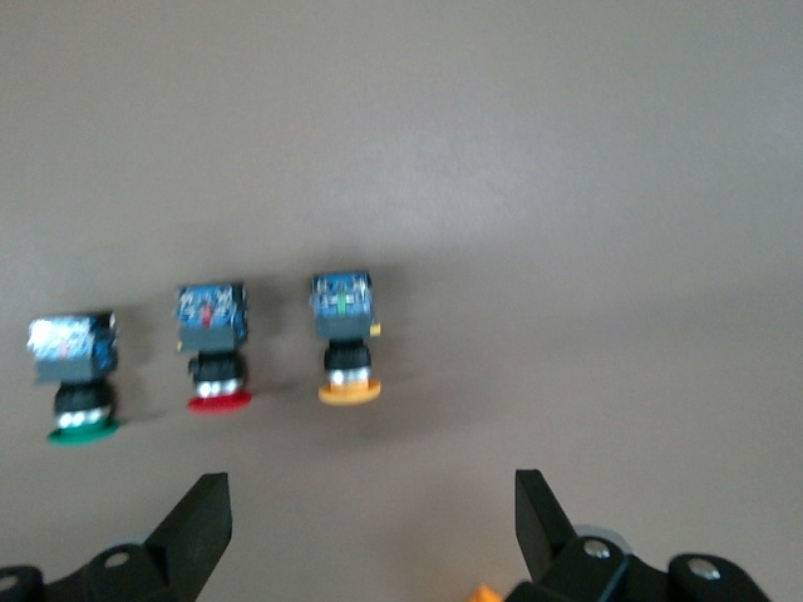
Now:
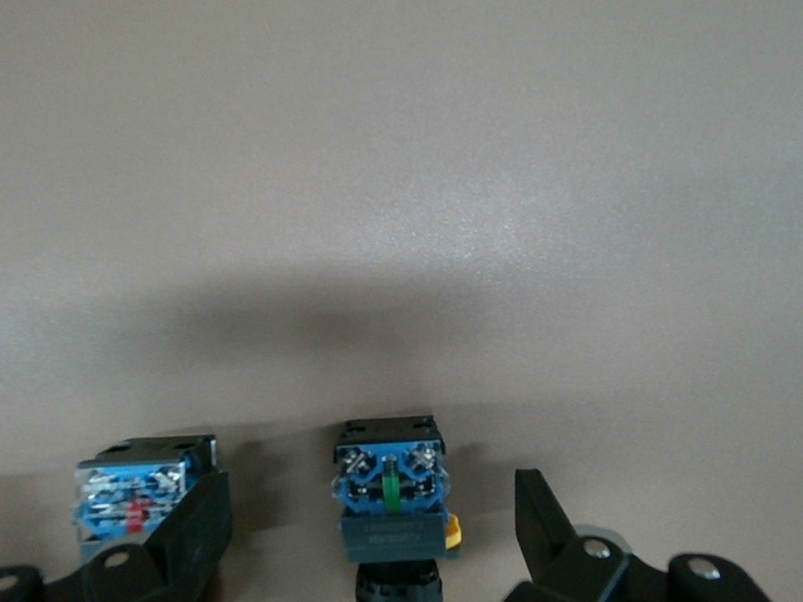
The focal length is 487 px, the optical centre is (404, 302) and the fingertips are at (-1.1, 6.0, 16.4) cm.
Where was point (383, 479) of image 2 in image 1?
[337, 299]
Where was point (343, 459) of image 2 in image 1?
[315, 285]
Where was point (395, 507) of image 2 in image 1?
[343, 312]
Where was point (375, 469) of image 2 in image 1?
[332, 290]
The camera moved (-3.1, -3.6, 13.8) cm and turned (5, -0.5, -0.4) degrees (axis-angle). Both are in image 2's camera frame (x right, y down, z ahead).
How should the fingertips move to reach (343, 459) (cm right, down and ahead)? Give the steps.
Same point in image 1: (315, 285)
Lens distortion: small
Without the rotation = (315, 285) rotated by (-5, 0.5, 0.4) degrees = (319, 327)
Disparity in y = 327 − 459 = -132 px
Pixels from centre = 327 − 302 = 25 px
Depth = (focal length × move down − pixels from centre × move ahead) ÷ disparity = (487 × (-3.6) − 25 × 13.8) ÷ (-132) = (-1753.2 − 345) ÷ (-132) = -2098.2 ÷ (-132) = 15.9 cm
Right of the camera = (x − centre x) × depth ÷ focal length = (343 − 404) × 15.9 ÷ 487 = -2.0 cm
Down from the camera = (y − centre y) × depth ÷ focal length = (459 − 302) × 15.9 ÷ 487 = 5.1 cm
Offset = (right, down, depth) − fingertips = (-2.0, 5.1, 15.9) − (-1.1, 6.0, 16.4) = (-0.9, -0.9, -0.5) cm
Between the fingers? yes
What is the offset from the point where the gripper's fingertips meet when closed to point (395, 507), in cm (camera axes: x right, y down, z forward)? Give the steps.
Same point in image 1: (343, 312)
Lens distortion: small
Without the rotation = (343, 312) rotated by (-5, 0.5, 0.4) degrees = (347, 354)
Disparity in y = 354 − 507 = -153 px
Pixels from centre = 354 − 302 = 52 px
Depth = (focal length × move down − pixels from centre × move ahead) ÷ disparity = (487 × (-3.6) − 52 × 13.8) ÷ (-153) = (-1753.2 − 717.6) ÷ (-153) = -2470.8 ÷ (-153) = 16.1 cm
Right of the camera = (x − centre x) × depth ÷ focal length = (395 − 404) × 16.1 ÷ 487 = -0.3 cm
Down from the camera = (y − centre y) × depth ÷ focal length = (507 − 302) × 16.1 ÷ 487 = 6.8 cm
Offset = (right, down, depth) − fingertips = (-0.3, 6.8, 16.1) − (-1.1, 6.0, 16.4) = (0.8, 0.8, -0.3) cm
Between the fingers? yes
